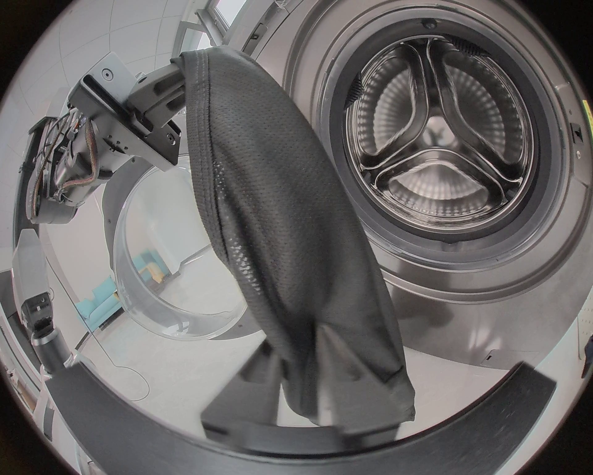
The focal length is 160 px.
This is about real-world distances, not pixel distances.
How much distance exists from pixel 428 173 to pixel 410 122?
14.2 cm

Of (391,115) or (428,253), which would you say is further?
(391,115)

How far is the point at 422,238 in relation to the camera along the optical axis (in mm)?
225

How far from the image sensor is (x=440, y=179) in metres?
0.325

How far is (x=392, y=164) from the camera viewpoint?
1.322 ft

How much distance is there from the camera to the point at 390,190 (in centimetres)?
45.0

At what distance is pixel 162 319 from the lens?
20.8 centimetres

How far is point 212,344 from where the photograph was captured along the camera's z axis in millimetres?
621

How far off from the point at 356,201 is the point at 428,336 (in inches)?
12.67

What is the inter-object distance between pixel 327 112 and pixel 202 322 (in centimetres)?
40.8

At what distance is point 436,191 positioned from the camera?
1.138 feet

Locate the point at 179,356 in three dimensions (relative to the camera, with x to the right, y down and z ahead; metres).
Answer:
(-0.611, 0.621, 0.590)

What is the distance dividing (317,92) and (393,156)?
0.326 meters

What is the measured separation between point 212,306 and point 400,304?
0.372 metres

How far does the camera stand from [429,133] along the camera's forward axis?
27.9 centimetres

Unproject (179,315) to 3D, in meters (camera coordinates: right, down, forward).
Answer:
(-0.228, 0.152, 0.248)

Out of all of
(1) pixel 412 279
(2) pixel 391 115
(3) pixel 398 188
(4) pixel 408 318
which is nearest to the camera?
(1) pixel 412 279

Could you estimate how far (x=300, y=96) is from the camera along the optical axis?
0.644ft

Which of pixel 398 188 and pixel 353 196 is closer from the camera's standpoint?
pixel 353 196

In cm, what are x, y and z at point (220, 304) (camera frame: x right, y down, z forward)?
(-15.4, 13.3, 28.6)

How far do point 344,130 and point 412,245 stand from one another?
0.212m

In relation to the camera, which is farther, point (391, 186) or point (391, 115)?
point (391, 186)

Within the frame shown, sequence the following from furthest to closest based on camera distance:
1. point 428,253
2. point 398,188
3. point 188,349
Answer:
point 188,349 > point 398,188 > point 428,253
